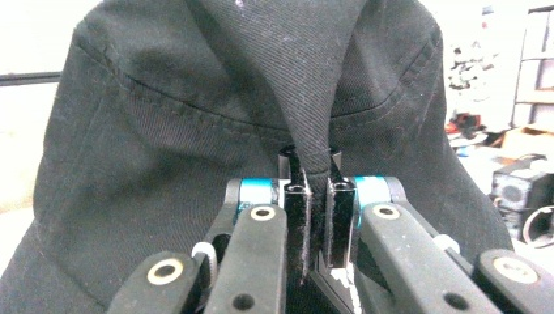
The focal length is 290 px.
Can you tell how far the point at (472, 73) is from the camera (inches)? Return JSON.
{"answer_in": 102.6}
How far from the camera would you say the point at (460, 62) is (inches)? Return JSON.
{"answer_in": 106.0}
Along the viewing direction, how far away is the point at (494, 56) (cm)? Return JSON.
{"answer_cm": 272.4}
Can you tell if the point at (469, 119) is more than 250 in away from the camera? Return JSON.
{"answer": false}
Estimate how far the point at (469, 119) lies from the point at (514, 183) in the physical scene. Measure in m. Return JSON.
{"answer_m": 1.861}
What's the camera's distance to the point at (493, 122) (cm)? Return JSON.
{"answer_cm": 288.7}
